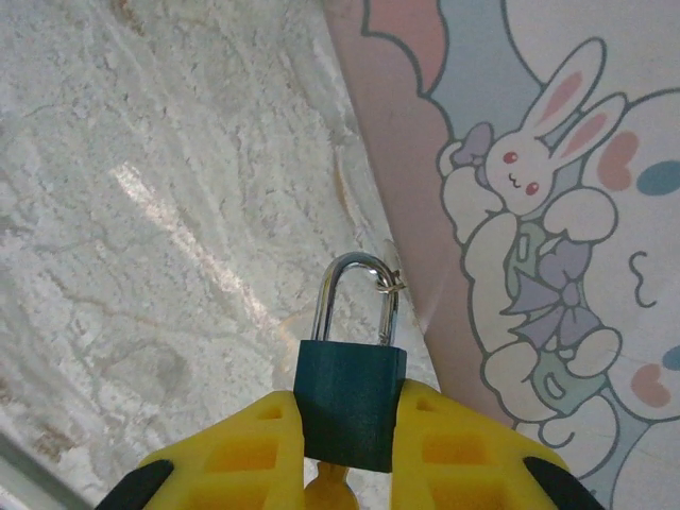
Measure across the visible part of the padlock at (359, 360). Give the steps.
True size ≈ 2.3 cm
Opposite edges: (298, 351), (405, 367)
Size in the image = sqrt((405 - 298)^2 + (367 - 351)^2) = 108 px
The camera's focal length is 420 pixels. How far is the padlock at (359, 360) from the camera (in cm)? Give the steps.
Distance = focal length * true size / size in the image = 420 * 2.3 / 108 = 8.9 cm
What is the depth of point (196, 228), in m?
0.15
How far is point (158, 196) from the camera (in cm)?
15.0
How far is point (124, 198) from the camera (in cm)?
15.1
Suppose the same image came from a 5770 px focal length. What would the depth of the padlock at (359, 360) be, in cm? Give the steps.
Distance = focal length * true size / size in the image = 5770 * 2.3 / 108 = 122.9 cm
